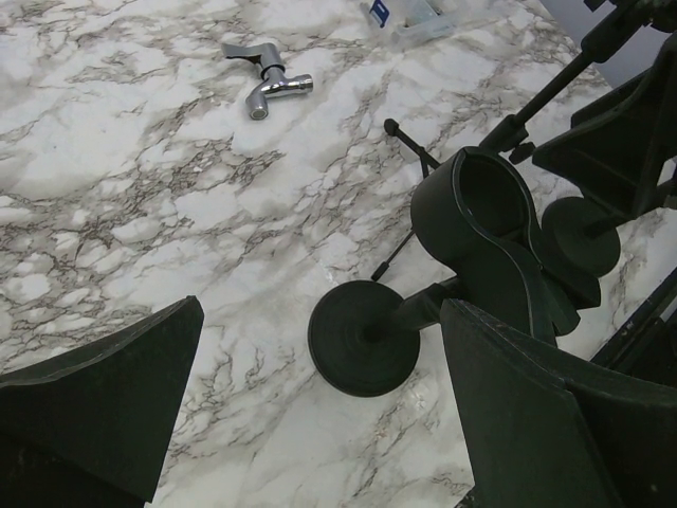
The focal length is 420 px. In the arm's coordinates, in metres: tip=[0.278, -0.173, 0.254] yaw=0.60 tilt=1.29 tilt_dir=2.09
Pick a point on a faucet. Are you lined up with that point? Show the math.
Faucet: at (264, 55)
Spot straight below the gripper: (259, 383)
Offset right in the image ~ -0.024 m
Offset up in the image ~ 0.337 m
Image right, in the arm's axes = (cos(yaw), sin(yaw)) = (cos(0.60), sin(0.60)) = (0.825, 0.565)
Image up, in the arm's axes = (-sin(yaw), cos(yaw)) = (-0.565, 0.825)
Move = offset right * image right + offset up * image up = -0.024 * (0.825, 0.565) + 0.337 * (-0.565, 0.825) = (-0.210, 0.264) m
New position = tip + move = (0.278, -0.173) + (-0.210, 0.264) = (0.068, 0.091) m
Distance to move = sqrt((-0.210)**2 + 0.264**2) = 0.337 m
Lined up (within 0.02 m)? 0.337 >= 0.02, so no
